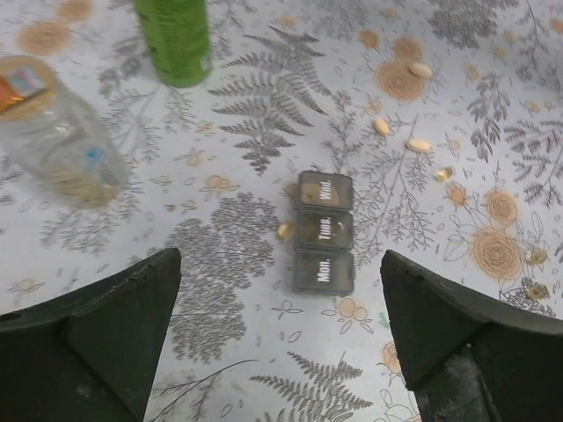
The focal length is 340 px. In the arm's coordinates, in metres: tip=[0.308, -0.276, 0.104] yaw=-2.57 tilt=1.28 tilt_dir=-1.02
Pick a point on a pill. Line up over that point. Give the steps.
Pill: at (419, 69)
Going straight down, the gripper lands at: (266, 296)
Gap right in the image ≈ 0.135 m
Gap up in the image ≈ 0.209 m
Image right, in the arm's axes = (cos(yaw), sin(yaw)) = (cos(-2.57), sin(-2.57)) = (-0.841, -0.541)
Image up, in the arm's axes = (-sin(yaw), cos(yaw)) = (0.541, -0.841)
Move = gap right · image right + gap up · image up = 0.135 · (-0.841, -0.541) + 0.209 · (0.541, -0.841) = (0.000, -0.249) m
New position = tip + move = (0.308, -0.276) + (0.000, -0.249) = (0.308, -0.525) m
Length of the move = √(0.000² + (-0.249)²) = 0.249 m
Lined up before moving (within 0.02 m)? 0.249 ≥ 0.02, so no
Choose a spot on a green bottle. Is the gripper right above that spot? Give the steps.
Green bottle: at (172, 24)
Going straight down, the gripper lands at: (266, 296)
Gap right in the image ≈ -0.072 m
Gap up in the image ≈ 0.167 m
Image right, in the arm's axes = (cos(yaw), sin(yaw)) = (cos(-2.57), sin(-2.57)) = (-0.841, -0.541)
Image up, in the arm's axes = (-sin(yaw), cos(yaw)) = (0.541, -0.841)
Move = gap right · image right + gap up · image up = -0.072 · (-0.841, -0.541) + 0.167 · (0.541, -0.841) = (0.151, -0.101) m
New position = tip + move = (0.308, -0.276) + (0.151, -0.101) = (0.459, -0.377) m
Length of the move = √(0.151² + (-0.101)²) = 0.182 m
Lined up (within 0.02 m)? 0.182 ≥ 0.02, so no
